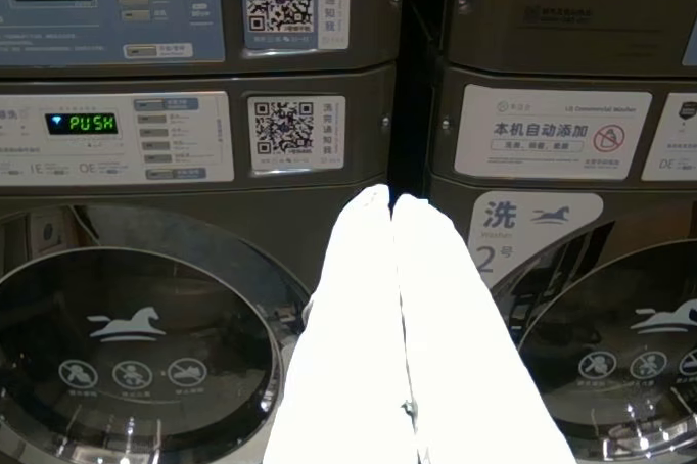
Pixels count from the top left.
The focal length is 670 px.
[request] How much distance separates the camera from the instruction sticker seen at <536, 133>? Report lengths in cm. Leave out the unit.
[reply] 71.4
